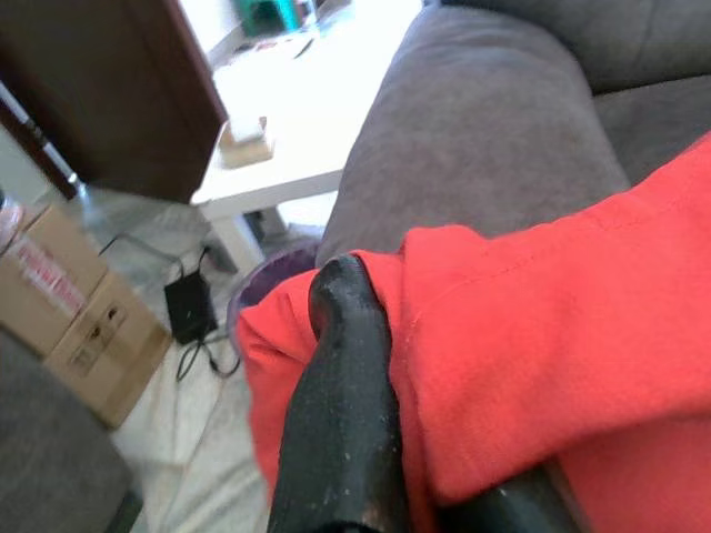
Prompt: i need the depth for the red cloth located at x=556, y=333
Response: 5.7 cm

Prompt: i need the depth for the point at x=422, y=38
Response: 62.2 cm

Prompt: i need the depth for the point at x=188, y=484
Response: 81.2 cm

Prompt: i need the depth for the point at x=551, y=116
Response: 42.0 cm

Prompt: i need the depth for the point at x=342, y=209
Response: 37.5 cm

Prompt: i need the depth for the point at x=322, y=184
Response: 81.8 cm

